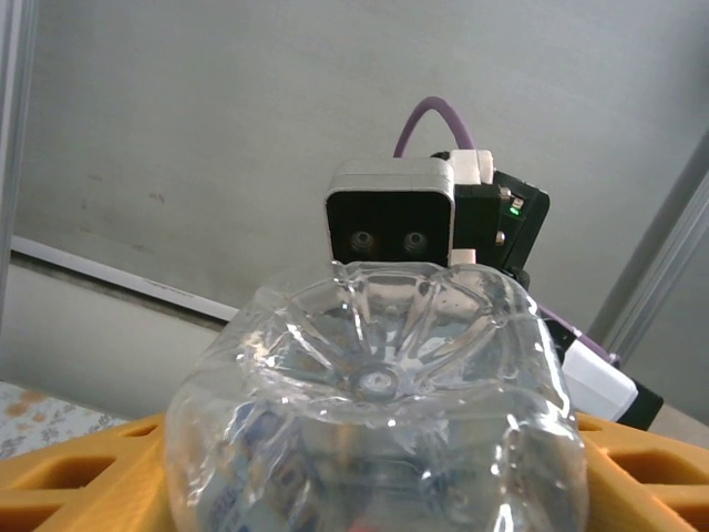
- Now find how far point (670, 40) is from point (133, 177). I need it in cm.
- About 86.0 cm
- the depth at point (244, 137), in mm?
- About 700 mm
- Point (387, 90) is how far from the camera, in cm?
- About 67.0 cm
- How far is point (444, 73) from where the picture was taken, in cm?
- About 65.9 cm
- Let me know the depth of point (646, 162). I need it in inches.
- About 27.3 in
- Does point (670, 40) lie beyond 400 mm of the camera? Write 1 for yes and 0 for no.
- 1
